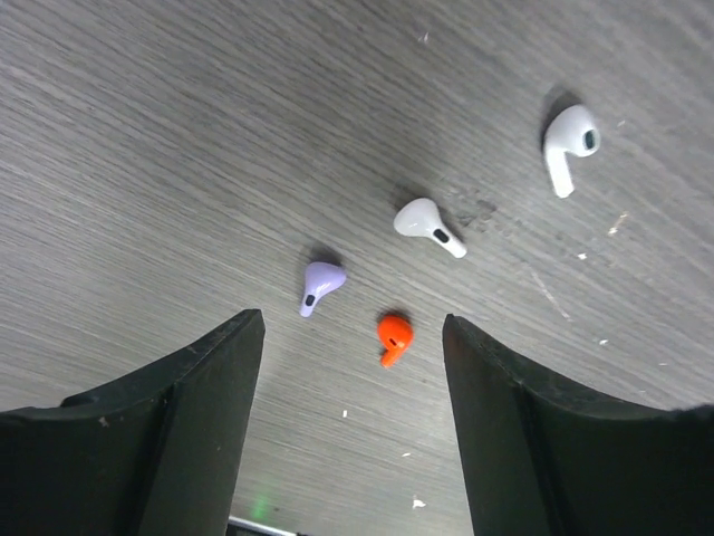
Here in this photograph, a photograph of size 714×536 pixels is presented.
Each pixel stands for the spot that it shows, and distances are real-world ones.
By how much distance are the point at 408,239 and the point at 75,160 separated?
12.5 centimetres

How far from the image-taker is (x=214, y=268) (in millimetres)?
184

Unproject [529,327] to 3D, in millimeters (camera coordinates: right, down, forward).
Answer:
(78, 26, 198)

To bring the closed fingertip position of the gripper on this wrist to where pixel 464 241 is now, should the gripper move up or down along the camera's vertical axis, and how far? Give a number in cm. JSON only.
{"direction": "up", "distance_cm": 2.8}

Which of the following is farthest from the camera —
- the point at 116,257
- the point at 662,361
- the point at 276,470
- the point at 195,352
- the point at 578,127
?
the point at 276,470

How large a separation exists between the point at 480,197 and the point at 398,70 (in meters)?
0.053

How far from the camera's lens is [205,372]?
0.093m

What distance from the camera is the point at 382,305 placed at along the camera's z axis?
193 mm

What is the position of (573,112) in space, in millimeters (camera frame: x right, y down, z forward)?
(65, -47, 130)

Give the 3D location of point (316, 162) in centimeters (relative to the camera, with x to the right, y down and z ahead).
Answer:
(-1.4, -3.7, 15.2)

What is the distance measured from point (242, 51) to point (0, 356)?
8.41 inches

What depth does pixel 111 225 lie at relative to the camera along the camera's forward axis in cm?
17.2

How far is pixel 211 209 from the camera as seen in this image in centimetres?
16.6

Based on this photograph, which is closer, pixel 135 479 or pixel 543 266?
pixel 135 479

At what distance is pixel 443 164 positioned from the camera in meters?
0.151

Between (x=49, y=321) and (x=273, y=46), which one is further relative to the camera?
(x=49, y=321)

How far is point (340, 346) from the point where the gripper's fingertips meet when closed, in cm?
6.5

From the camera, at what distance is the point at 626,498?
0.054 meters

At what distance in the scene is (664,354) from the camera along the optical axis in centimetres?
20.6

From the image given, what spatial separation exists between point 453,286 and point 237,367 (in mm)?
101

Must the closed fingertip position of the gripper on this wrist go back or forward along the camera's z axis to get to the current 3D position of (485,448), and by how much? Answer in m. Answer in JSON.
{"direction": "back", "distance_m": 0.050}

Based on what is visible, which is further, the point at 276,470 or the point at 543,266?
the point at 276,470

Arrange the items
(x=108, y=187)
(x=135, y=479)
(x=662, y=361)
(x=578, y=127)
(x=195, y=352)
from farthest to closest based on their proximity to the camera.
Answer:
(x=662, y=361) > (x=108, y=187) > (x=578, y=127) > (x=195, y=352) > (x=135, y=479)

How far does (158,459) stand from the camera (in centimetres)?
7.2

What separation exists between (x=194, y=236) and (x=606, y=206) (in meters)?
0.157

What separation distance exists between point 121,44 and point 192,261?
0.083m

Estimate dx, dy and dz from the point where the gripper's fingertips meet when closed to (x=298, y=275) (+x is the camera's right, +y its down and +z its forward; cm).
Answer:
(-2.3, -1.5, 3.5)
